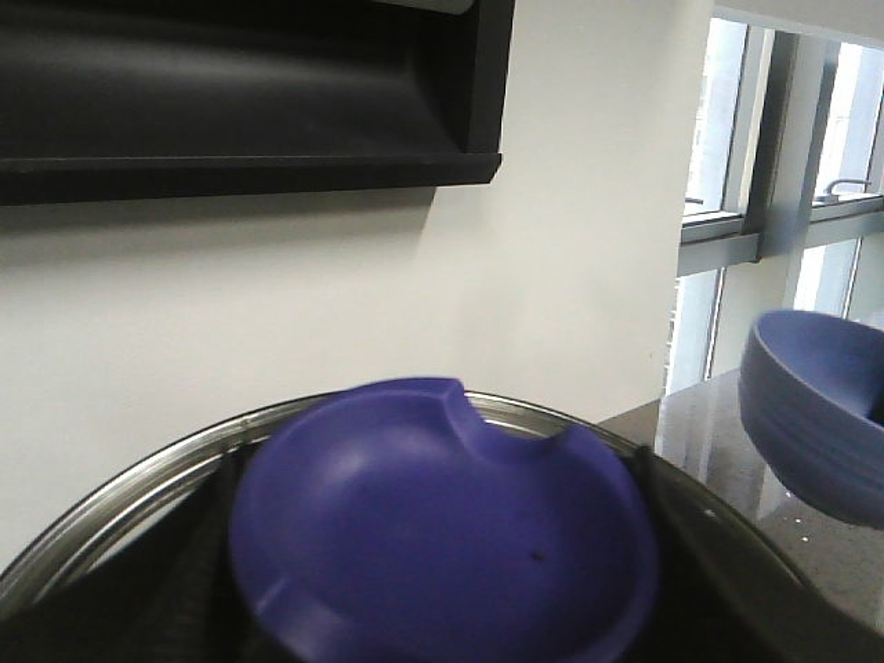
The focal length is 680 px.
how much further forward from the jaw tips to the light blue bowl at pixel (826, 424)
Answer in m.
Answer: The light blue bowl at pixel (826, 424): 0.176 m.
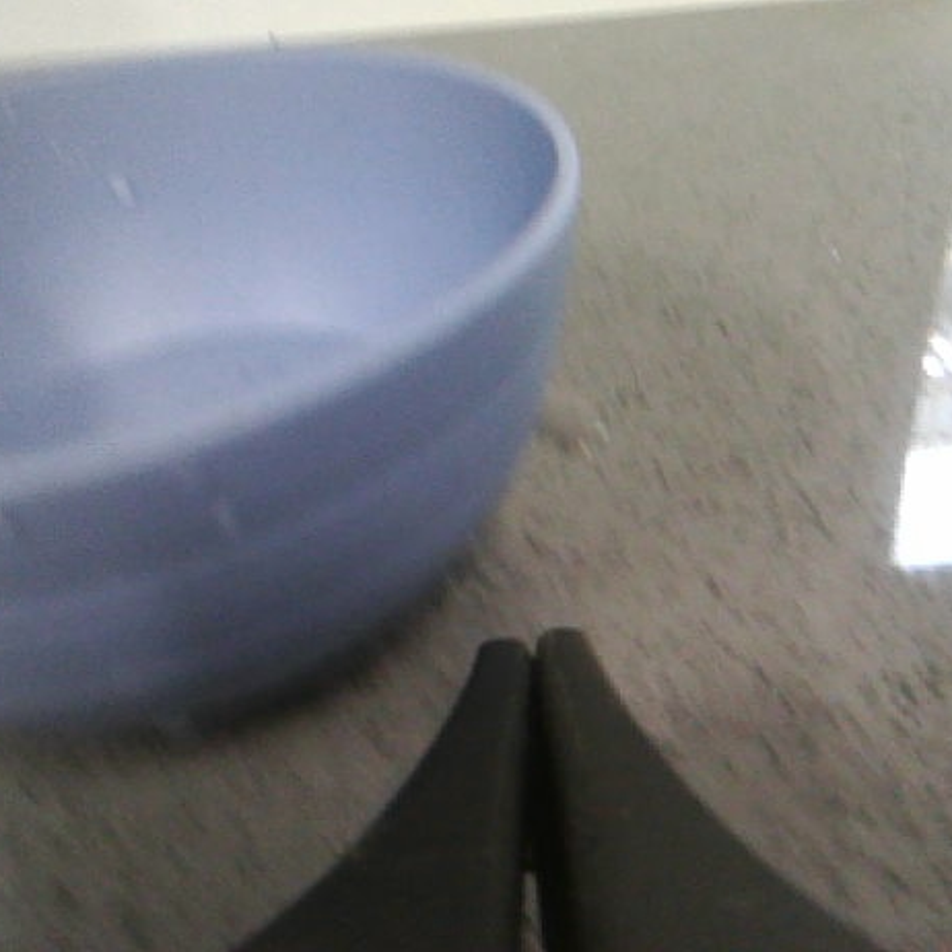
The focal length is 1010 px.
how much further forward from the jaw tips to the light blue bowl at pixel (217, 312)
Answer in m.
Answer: The light blue bowl at pixel (217, 312): 0.133 m.
